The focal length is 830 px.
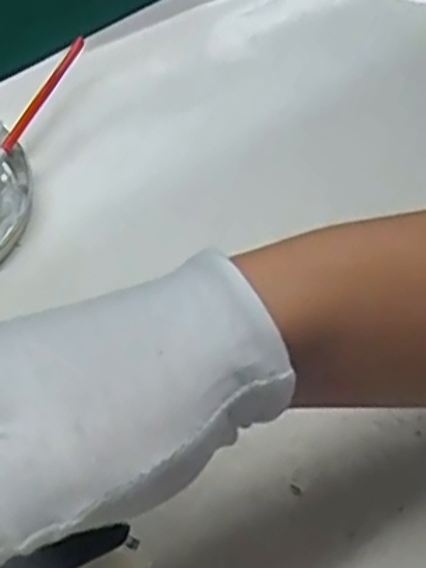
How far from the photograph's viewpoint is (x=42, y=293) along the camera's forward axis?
0.39 m

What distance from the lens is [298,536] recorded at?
32.1cm

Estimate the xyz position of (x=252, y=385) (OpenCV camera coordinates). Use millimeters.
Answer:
(10, 27, 217)

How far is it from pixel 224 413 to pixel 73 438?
43 millimetres

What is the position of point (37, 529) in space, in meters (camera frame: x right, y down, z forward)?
(-0.040, 0.056, 0.185)

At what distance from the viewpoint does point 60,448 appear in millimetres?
186

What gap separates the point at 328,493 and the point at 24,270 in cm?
17.4

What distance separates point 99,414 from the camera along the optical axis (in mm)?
191

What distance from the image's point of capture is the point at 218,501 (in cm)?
32.5

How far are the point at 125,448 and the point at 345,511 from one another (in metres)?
0.16

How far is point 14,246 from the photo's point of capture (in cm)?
39.4

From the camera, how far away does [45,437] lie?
187mm

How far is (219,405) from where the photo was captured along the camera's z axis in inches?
8.27

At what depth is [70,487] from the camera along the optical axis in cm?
18.5

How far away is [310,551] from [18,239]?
0.651ft

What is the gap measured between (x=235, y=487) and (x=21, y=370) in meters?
0.15

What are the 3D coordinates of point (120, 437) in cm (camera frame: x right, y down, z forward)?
(-2.1, 3.6, 19.1)
